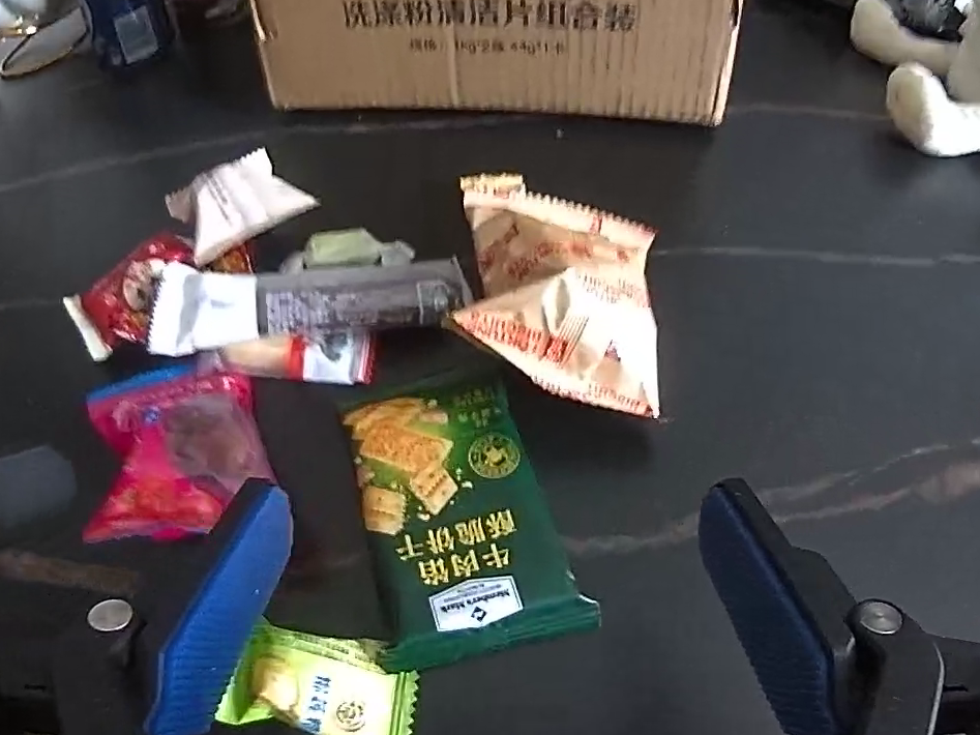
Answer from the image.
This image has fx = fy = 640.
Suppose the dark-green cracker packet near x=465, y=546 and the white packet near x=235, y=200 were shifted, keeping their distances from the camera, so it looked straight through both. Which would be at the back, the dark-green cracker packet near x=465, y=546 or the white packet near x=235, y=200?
the white packet
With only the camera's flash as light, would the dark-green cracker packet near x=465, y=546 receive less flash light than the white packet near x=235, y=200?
no
